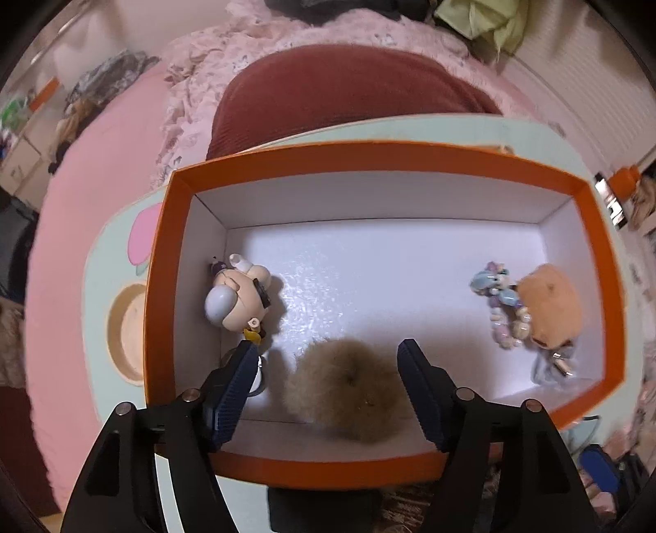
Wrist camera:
The spot at pixel column 381, row 313 vs the spot at pixel column 458, row 422: how much deeper into the scene is the first, in meters? Use a full sentence.
How much farther the spot at pixel column 381, row 313 is than the spot at pixel column 458, row 422 from the camera: 0.084m.
Distance of the orange box seen at column 164, row 263 from the lens, in meters? Use a full sentence.
Along the camera's viewing axis, the orange box seen at column 164, row 263 is 0.099m out.
Which sits closer to the camera, the spot at pixel column 124, row 201 or the spot at pixel column 358, row 105, in this frame? Use a full sentence.
Of the two, the spot at pixel column 124, row 201 and the spot at pixel column 358, row 105, the one nearest the camera is the spot at pixel column 358, row 105.
